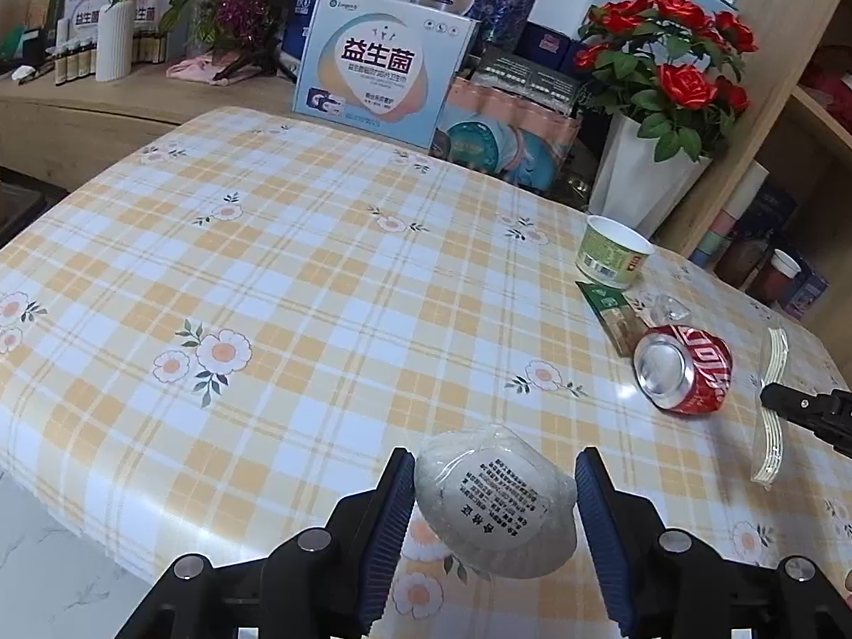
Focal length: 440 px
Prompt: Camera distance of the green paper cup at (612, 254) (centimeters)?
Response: 46 centimeters

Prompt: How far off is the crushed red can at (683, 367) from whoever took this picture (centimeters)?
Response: 35 centimeters

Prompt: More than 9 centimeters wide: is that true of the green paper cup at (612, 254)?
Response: no

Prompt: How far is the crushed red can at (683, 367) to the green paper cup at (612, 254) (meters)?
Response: 0.16 meters

